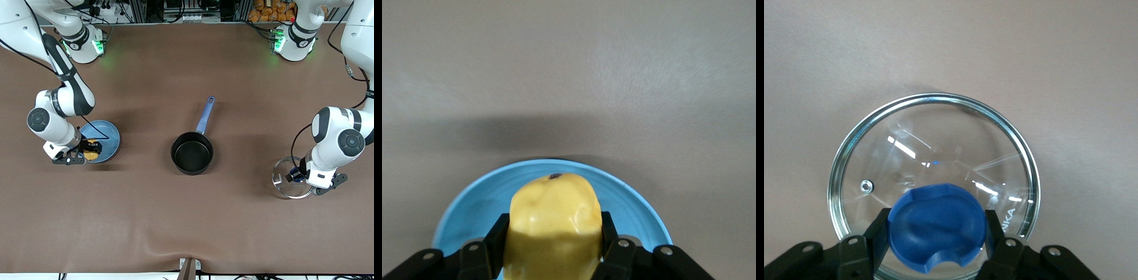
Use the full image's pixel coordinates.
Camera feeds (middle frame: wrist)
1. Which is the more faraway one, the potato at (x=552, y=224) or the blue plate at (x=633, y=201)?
blue plate
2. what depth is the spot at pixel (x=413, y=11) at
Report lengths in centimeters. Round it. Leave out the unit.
18
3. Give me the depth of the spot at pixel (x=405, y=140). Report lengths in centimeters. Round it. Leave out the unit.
20
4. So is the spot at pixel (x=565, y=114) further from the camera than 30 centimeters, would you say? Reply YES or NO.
NO
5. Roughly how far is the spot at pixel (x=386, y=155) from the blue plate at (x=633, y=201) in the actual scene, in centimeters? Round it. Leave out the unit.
22
